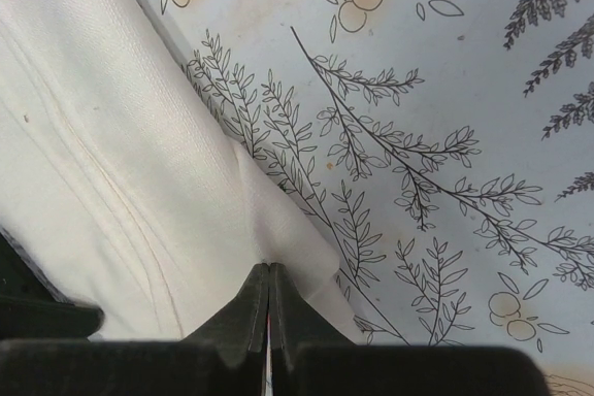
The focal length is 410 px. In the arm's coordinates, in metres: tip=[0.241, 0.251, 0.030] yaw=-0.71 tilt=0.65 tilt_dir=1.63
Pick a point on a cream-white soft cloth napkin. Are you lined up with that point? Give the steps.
Cream-white soft cloth napkin: pixel (79, 135)
Where the gripper would land, going straight down: (290, 253)
Error right in the picture ≈ -0.096 m
Error up in the picture ≈ 0.041 m
Picture right, in the arm's axes = (cos(yaw), sin(yaw)) = (cos(-0.71), sin(-0.71)) = (0.758, -0.652)
Picture up, in the arm's axes = (-sin(yaw), cos(yaw)) = (0.652, 0.758)
Move = error right × picture right + error up × picture up = -0.096 × (0.758, -0.652) + 0.041 × (0.652, 0.758) = (-0.046, 0.094) m
Target = tip + move = (0.241, 0.251) + (-0.046, 0.094) = (0.195, 0.345) m
Length of the move = √((-0.046)² + 0.094²) = 0.105 m
Lined up (within 0.02 m)? 0.105 ≥ 0.02, so no
